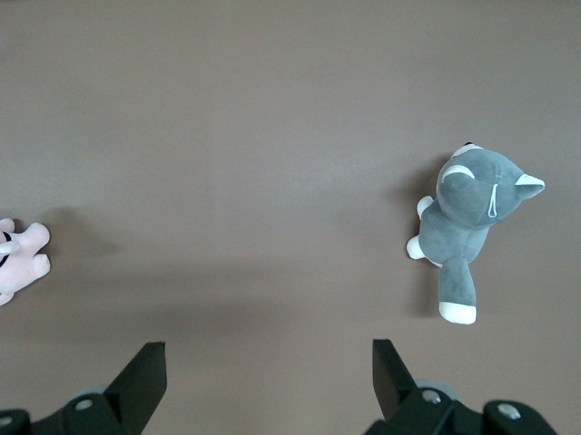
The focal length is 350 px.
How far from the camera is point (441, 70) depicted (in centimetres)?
62.1

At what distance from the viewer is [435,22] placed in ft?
2.031

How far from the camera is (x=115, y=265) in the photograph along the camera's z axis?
2.014 feet

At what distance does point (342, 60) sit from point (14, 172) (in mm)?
607

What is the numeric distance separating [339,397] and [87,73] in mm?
727

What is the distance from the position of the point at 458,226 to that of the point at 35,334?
73.4 centimetres

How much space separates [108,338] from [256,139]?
1.442ft

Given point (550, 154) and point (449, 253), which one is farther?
point (550, 154)

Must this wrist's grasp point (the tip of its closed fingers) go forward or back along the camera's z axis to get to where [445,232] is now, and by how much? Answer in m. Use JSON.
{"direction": "forward", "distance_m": 0.379}

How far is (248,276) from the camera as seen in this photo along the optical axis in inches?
24.46

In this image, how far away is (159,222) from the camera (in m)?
0.614

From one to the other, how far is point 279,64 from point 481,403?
2.341 feet

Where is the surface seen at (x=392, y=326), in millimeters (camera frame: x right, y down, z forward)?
(180, 194, 630)

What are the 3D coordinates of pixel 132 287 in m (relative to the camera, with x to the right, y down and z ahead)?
(-0.283, 0.121, 0.616)

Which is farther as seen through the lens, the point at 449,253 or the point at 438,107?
the point at 438,107

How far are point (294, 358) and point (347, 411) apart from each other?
13.8 centimetres

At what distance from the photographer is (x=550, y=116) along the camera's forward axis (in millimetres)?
626

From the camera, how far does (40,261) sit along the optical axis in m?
0.588

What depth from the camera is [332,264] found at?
0.625 metres

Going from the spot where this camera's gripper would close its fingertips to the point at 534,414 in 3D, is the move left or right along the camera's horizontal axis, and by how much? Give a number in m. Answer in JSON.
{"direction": "right", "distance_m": 0.076}

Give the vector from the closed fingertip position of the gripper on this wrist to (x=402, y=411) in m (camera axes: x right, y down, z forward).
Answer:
(0.042, -0.004, -0.064)

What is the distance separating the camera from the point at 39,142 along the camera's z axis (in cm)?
60.6

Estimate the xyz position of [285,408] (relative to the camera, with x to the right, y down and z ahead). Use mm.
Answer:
(-13, 342, 629)

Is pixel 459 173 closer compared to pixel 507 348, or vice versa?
pixel 459 173

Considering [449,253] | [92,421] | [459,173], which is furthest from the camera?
[449,253]

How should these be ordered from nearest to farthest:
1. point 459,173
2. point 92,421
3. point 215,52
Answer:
point 92,421 < point 459,173 < point 215,52

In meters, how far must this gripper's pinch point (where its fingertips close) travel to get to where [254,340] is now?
0.490
